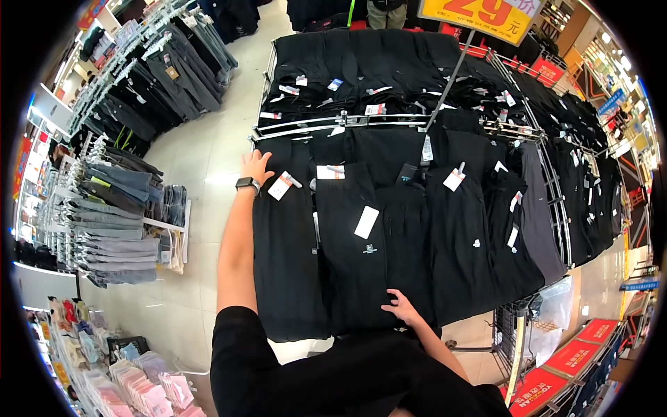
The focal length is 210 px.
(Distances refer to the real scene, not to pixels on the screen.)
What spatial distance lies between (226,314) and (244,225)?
0.684 feet

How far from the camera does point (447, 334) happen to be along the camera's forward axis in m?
1.482

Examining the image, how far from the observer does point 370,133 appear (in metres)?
0.711

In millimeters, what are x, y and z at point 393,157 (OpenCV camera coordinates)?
(181, -206, 713)

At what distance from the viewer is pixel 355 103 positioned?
31.26 inches

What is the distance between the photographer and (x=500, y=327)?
32.77 inches

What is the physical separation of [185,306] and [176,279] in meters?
0.394

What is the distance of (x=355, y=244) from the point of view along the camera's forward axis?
704 mm

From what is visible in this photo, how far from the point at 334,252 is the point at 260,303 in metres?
0.298

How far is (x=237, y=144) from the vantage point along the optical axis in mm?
1836

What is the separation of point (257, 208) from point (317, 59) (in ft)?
2.985

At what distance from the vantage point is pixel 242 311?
27.1cm

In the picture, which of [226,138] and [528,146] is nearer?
[528,146]

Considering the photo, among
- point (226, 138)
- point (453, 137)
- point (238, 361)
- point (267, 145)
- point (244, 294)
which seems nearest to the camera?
point (238, 361)

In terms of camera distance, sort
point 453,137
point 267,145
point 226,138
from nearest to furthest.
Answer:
point 453,137 → point 267,145 → point 226,138

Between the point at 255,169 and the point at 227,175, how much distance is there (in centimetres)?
152.8

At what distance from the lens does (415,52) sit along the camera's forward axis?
0.951 metres

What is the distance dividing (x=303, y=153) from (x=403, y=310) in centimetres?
64.5

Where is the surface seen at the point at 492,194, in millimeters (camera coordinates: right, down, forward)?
(606, -87, 696)

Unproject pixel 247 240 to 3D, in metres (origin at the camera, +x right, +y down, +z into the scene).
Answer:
(-0.190, 0.048, 0.403)

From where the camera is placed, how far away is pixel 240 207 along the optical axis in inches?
17.29

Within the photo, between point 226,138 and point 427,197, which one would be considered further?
point 226,138
